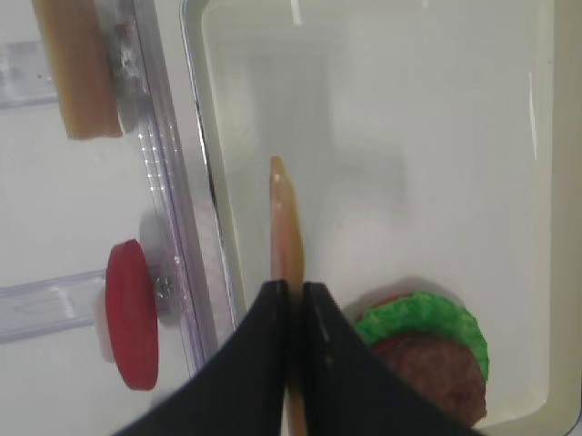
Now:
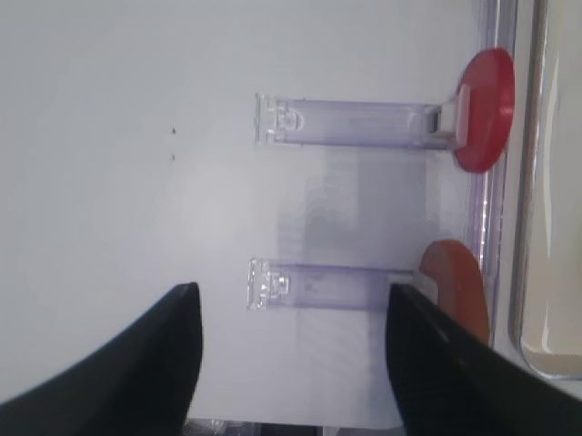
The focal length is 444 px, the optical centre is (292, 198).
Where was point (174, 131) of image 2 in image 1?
out of view
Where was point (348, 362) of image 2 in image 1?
out of view
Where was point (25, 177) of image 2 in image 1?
out of view
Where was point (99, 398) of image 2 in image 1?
on the gripper
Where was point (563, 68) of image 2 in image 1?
[260, 195]
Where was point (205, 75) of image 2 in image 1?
out of view
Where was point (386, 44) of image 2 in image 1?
[32, 212]
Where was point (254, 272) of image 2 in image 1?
out of view
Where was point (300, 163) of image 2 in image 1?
out of view
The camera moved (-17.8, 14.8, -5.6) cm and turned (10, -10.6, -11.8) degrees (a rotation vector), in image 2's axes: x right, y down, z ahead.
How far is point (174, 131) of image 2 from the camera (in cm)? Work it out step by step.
In image 1: out of view, so can't triangulate
Depth by eye ≈ 34.5 cm
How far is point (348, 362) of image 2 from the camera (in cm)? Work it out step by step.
In image 1: out of view, so can't triangulate
Depth by eye ≈ 34.8 cm
